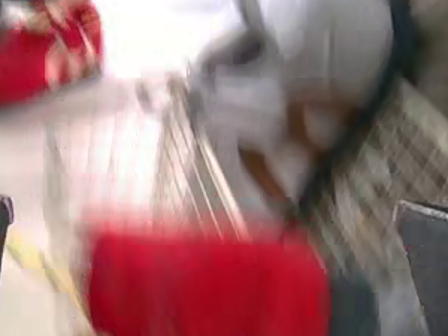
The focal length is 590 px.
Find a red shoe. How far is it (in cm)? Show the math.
Location: (30, 63)
Opposite edges: (15, 27), (38, 96)
Span in pixels = sqrt((38 - 15)^2 + (96 - 27)^2) = 73 px
True span ≈ 6.2 cm
Depth = focal length * true span / span in pixels = 590 * 6.2 / 73 = 50.1 cm
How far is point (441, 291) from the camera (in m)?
0.09
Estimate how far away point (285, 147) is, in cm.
25.5
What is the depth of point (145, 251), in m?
0.15
